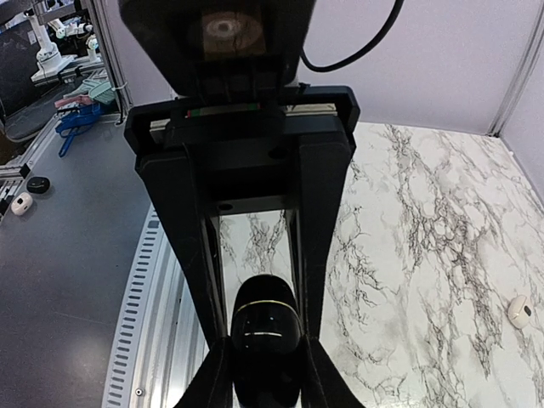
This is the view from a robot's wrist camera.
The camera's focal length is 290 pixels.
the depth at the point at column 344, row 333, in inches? 13.2 inches.
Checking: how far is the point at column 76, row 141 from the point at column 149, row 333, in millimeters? 519 millimeters.
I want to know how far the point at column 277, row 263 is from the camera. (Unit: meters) 0.402 meters.
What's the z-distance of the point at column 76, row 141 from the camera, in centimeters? 60.4 centimeters.
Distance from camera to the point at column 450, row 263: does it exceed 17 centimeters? Yep.
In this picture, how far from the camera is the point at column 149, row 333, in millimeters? 336 millimeters.
